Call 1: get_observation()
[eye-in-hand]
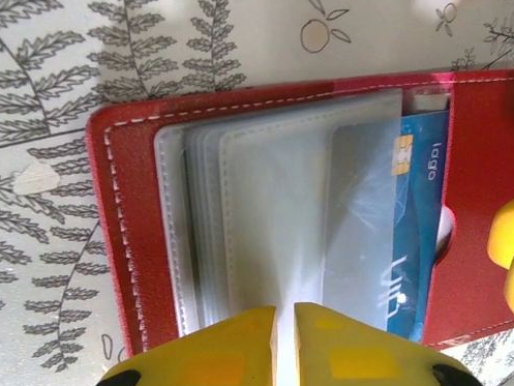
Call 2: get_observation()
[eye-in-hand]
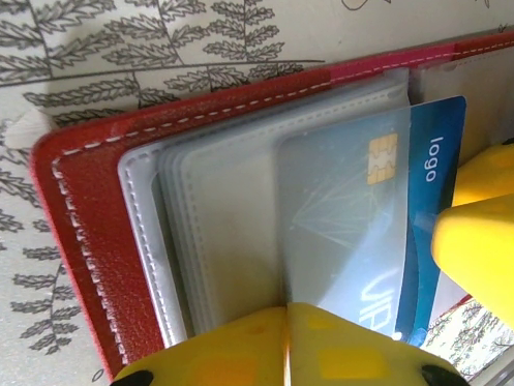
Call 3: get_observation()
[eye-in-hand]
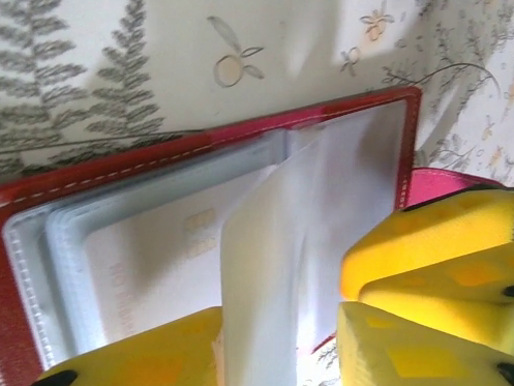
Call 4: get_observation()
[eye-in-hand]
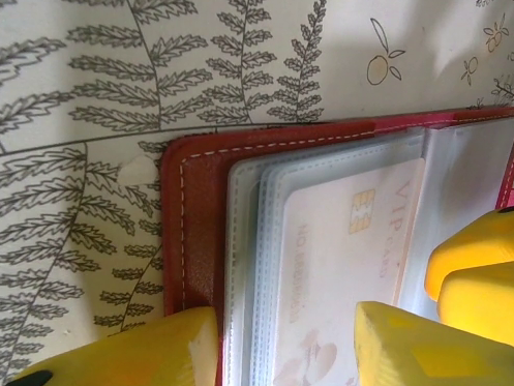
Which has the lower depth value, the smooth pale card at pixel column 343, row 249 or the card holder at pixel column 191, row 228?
card holder
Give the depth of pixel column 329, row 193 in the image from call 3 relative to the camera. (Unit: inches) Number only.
5.5
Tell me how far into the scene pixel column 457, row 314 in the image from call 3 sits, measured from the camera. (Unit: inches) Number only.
3.4
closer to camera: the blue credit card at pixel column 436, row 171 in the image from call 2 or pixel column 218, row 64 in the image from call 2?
pixel column 218, row 64 in the image from call 2
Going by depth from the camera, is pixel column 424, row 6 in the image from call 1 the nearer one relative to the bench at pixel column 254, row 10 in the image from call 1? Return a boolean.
false
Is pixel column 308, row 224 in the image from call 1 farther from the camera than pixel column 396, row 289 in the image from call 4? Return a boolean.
false
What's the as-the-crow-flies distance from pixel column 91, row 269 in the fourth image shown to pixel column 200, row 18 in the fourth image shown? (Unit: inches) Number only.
2.0
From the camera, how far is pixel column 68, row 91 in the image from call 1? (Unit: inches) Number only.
2.9
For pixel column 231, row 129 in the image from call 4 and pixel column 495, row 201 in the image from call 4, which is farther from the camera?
pixel column 495, row 201 in the image from call 4
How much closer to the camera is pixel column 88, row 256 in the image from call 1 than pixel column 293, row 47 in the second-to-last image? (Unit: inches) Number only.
1.1
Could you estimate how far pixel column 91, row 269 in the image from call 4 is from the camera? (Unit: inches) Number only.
3.0
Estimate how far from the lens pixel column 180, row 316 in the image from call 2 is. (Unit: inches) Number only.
3.2
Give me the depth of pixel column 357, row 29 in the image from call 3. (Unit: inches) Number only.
5.1
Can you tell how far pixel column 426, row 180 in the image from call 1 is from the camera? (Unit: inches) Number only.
4.6
